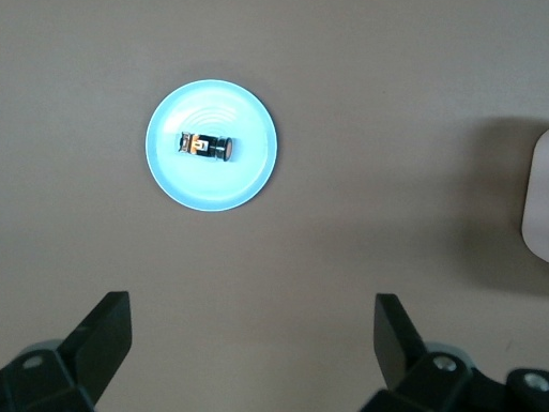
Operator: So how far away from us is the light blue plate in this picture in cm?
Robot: About 59.3 cm
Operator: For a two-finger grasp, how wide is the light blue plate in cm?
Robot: About 18.5 cm
